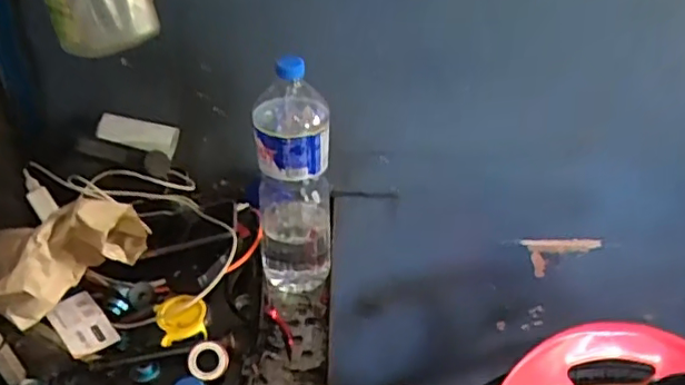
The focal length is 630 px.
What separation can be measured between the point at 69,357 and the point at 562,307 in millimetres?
807

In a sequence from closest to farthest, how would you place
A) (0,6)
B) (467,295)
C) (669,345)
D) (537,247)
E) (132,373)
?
(132,373)
(0,6)
(669,345)
(537,247)
(467,295)

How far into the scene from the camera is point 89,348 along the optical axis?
659mm

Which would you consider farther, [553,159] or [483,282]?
[483,282]

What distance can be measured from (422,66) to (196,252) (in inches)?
13.46

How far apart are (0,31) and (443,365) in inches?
35.89

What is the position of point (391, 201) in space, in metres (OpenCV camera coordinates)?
(0.079, 0.015, 1.011)

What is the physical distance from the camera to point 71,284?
0.694 metres

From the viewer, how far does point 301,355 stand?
73.2cm

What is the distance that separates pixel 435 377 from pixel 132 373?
2.329 feet

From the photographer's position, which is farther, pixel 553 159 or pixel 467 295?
pixel 467 295

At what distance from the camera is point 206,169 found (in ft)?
3.212

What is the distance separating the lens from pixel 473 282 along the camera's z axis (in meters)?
1.139

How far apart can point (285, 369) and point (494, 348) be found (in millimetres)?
606

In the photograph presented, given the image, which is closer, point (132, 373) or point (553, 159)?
point (132, 373)

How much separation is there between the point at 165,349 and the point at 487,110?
507mm

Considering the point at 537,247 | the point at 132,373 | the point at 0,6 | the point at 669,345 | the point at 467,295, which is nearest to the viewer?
the point at 132,373

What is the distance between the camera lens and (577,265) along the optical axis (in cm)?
106.2

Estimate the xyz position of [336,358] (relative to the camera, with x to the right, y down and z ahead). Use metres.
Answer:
(-0.011, 0.299, 1.142)

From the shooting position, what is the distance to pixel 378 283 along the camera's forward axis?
1110mm

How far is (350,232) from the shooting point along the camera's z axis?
104.1cm

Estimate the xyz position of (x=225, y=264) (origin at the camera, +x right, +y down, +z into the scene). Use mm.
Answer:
(-138, 84, 743)

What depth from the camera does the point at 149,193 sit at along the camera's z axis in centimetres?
82.5
